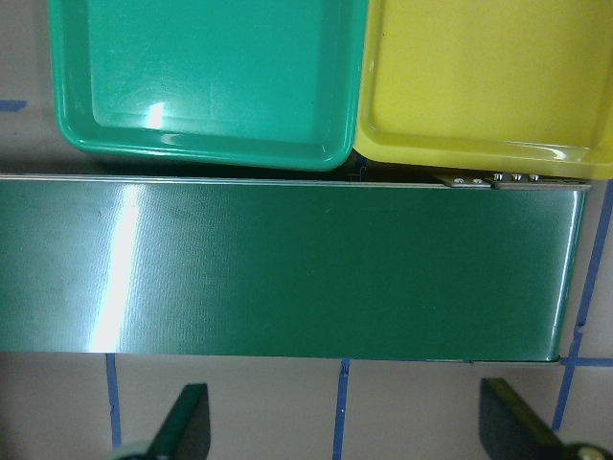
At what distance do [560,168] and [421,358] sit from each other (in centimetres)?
20.5

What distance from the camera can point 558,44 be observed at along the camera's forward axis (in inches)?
14.96

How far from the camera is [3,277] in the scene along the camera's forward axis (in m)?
0.363

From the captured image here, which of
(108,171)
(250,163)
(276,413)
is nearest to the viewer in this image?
(250,163)

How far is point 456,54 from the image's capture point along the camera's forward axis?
0.382 m

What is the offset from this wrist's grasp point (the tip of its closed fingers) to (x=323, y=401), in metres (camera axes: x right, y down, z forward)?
(0.001, 0.128, 0.319)

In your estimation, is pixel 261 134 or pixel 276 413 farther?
pixel 276 413

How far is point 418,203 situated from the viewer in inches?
13.71

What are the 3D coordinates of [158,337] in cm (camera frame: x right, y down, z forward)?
(-13.1, 9.5, 37.8)

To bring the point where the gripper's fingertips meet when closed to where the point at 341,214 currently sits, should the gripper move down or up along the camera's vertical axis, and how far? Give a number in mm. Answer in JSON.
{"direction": "up", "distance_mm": 70}

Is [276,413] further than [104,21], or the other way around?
[276,413]

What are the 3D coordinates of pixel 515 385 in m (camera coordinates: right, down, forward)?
(0.219, 0.171, 0.476)

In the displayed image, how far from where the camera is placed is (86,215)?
35.0 cm

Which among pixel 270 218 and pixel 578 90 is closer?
pixel 270 218

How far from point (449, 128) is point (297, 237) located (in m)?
0.172

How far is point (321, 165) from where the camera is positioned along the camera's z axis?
37.5cm

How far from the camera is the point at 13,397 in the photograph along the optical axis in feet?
1.557

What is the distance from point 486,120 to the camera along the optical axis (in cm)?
39.7

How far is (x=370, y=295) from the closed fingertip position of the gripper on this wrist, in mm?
213

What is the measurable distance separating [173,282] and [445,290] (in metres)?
0.225

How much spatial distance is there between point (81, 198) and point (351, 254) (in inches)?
8.56

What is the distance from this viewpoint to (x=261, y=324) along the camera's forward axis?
14.80 inches

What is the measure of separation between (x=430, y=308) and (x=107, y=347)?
27.7 cm

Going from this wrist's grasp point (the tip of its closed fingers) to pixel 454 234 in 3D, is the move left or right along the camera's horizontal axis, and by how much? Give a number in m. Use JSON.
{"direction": "right", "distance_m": 0.103}

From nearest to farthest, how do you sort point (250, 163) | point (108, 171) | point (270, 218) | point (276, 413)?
point (270, 218)
point (250, 163)
point (108, 171)
point (276, 413)

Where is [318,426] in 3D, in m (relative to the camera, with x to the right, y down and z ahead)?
(0.007, 0.220, 0.488)

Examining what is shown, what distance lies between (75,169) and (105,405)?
258 mm
